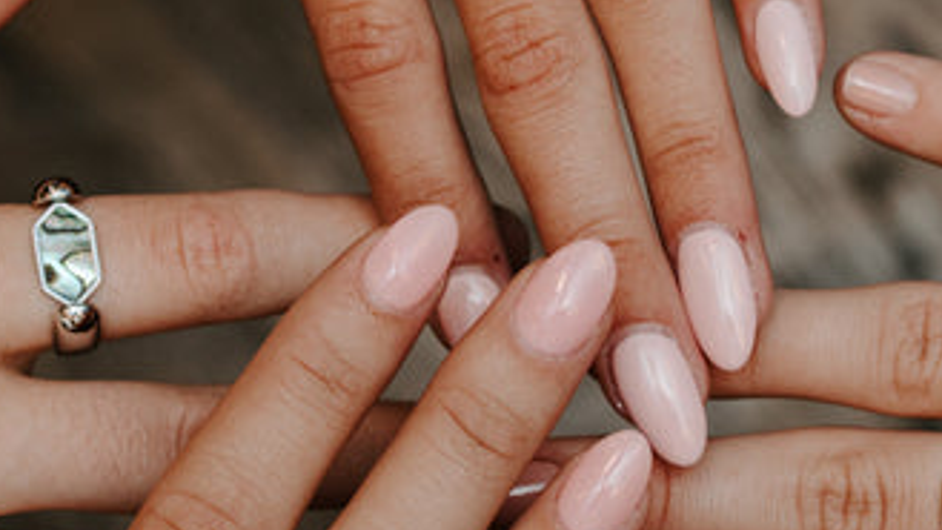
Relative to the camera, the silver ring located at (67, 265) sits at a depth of 10.1 inches.
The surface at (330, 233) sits 10.4 inches from the camera.
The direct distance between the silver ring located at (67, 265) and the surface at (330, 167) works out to 2.8 inches.
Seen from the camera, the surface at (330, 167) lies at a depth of 12.5 inches.
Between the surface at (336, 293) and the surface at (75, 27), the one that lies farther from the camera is the surface at (75, 27).
